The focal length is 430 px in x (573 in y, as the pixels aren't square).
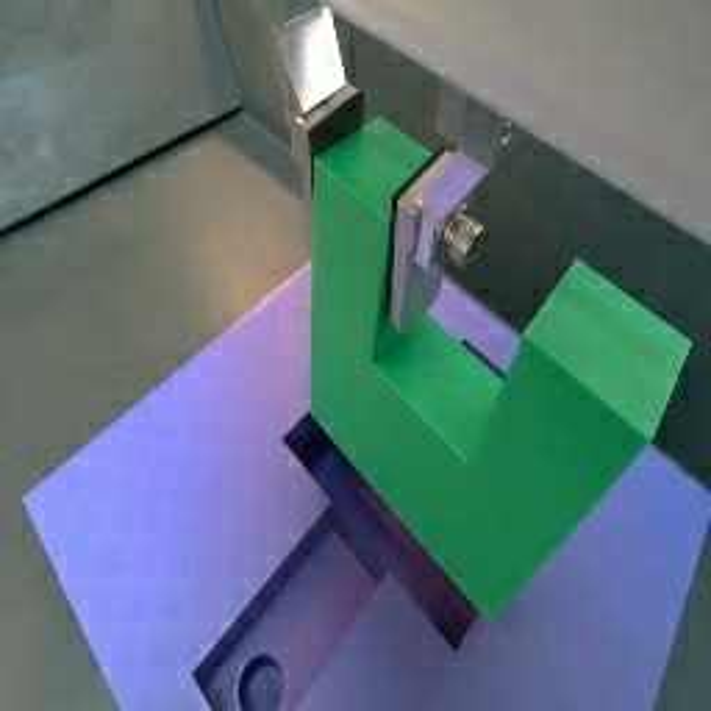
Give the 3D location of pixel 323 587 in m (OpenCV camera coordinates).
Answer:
(-0.011, 0.080, 0.199)

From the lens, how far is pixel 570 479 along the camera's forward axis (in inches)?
4.17

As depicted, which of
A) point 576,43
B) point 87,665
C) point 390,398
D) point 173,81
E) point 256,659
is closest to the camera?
point 576,43

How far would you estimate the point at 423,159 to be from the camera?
0.127 m

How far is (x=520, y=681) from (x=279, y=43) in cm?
18.6

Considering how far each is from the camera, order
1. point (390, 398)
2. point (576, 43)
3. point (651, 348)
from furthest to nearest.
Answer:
1. point (390, 398)
2. point (651, 348)
3. point (576, 43)

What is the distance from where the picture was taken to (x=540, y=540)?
125mm

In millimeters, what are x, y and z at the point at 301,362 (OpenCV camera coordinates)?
(-25, 3, 237)

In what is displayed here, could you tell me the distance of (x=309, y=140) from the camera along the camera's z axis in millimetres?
124

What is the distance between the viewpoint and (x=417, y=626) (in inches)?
6.83

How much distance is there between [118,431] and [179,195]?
9.02 inches

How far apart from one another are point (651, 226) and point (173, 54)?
428mm

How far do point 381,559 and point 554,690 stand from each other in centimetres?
8.6

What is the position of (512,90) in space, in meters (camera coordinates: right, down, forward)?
(0.027, -0.033, 0.071)

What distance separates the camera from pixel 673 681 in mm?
217

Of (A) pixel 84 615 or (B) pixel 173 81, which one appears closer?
(A) pixel 84 615

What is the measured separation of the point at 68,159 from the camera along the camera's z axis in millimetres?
375

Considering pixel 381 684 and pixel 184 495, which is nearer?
pixel 381 684

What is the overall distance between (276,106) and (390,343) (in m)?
0.337

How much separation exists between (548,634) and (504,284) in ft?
0.694

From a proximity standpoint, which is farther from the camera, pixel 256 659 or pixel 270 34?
pixel 256 659

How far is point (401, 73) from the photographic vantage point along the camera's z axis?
0.327 meters

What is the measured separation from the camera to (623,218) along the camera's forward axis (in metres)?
0.264
